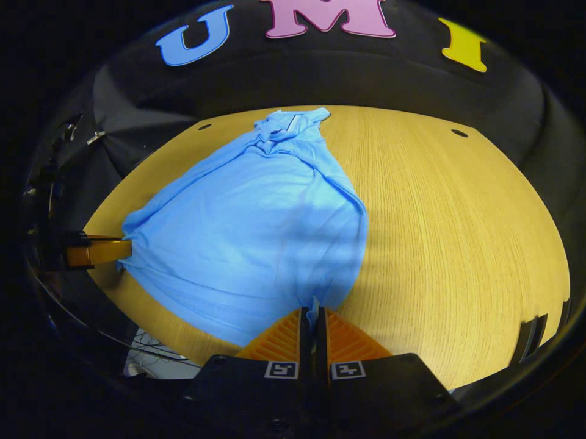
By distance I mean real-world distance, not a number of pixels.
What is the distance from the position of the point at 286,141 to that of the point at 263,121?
0.519ft

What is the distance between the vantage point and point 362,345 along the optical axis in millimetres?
79

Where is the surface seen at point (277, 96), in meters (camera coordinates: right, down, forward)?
(-0.066, -0.485, 0.549)

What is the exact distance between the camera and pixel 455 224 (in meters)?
0.169

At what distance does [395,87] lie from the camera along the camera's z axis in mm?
405

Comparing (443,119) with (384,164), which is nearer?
(384,164)

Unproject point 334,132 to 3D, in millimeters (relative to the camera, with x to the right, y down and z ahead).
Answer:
(86, -216, 376)

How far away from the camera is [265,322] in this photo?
0.467 ft

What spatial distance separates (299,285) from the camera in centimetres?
16.0

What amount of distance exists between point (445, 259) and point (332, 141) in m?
0.300

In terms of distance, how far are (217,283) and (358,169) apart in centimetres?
24.7

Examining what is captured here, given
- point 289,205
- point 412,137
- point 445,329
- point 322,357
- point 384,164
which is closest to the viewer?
point 322,357

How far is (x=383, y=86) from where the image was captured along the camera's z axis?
42.0 cm

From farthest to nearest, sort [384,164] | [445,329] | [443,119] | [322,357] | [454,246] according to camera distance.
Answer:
[443,119]
[384,164]
[454,246]
[445,329]
[322,357]

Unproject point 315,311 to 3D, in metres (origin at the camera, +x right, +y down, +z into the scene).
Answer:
(0.015, 0.076, 0.127)

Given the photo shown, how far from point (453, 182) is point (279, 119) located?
0.411m

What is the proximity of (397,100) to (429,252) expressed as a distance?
59.0 cm

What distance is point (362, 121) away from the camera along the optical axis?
418 millimetres

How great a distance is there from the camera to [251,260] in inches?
7.30

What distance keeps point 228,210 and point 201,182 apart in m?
0.115

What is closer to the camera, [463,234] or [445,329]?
[445,329]

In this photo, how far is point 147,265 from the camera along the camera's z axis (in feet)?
0.638

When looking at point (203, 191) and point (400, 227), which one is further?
point (203, 191)
